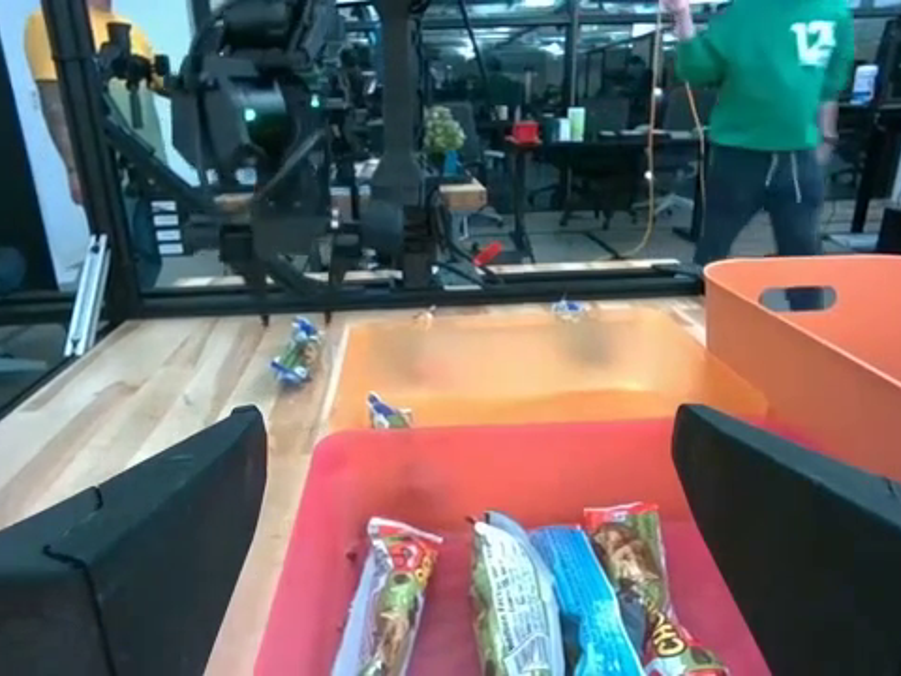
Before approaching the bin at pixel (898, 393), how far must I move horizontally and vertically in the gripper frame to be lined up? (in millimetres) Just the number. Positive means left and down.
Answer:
[-180, 53]
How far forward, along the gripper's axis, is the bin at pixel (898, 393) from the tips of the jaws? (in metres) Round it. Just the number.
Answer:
0.13
